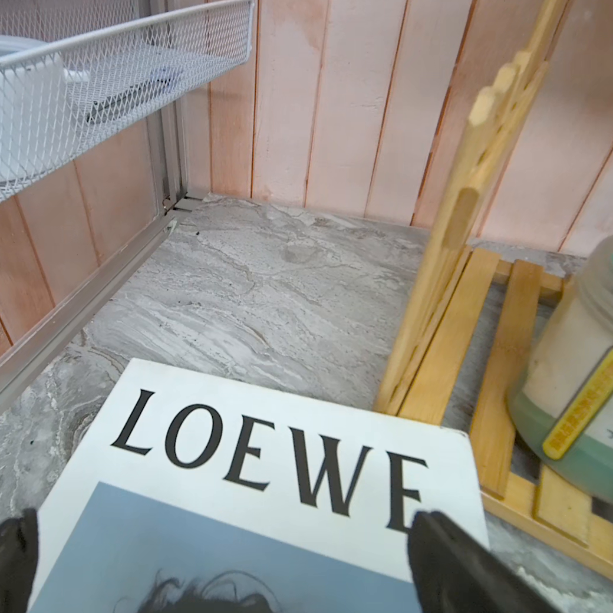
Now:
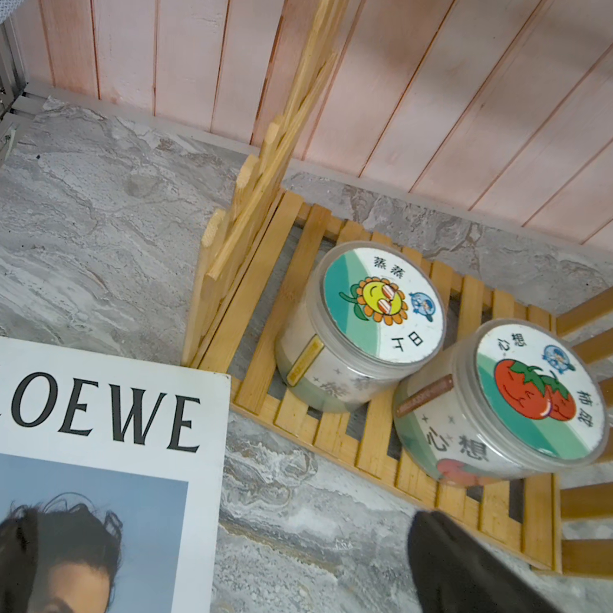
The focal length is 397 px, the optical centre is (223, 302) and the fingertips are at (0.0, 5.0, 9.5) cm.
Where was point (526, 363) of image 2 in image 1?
out of view
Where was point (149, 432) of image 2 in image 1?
[354, 499]
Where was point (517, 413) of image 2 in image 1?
out of view
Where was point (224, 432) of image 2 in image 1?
[479, 512]
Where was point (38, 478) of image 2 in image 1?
[194, 542]
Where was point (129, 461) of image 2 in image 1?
[329, 539]
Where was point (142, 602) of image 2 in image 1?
out of view
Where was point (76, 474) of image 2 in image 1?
[248, 544]
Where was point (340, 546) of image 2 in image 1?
out of view
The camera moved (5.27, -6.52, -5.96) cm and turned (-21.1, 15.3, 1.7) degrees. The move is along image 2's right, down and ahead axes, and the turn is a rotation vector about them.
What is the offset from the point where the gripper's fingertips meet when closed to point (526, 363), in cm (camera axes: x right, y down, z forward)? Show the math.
Same point in image 1: out of view, so can't triangulate
Depth by eye ≈ 22.5 cm
Right of the camera ≈ 17.2 cm
Down from the camera ≈ 3.2 cm
Offset = (right, down, depth) − fingertips = (17.2, 3.2, 22.5) − (0.0, 5.0, 9.5) = (17.2, -1.8, 13.0) cm
Between the fingers? no
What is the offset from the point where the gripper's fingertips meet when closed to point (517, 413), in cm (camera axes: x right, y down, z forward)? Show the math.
Same point in image 1: out of view, so can't triangulate
Depth by eye ≈ 21.1 cm
Right of the camera ≈ 15.7 cm
Down from the camera ≈ 5.5 cm
Offset = (right, down, depth) − fingertips = (15.7, 5.5, 21.1) − (0.0, 5.0, 9.5) = (15.7, 0.5, 11.6) cm
Between the fingers? no
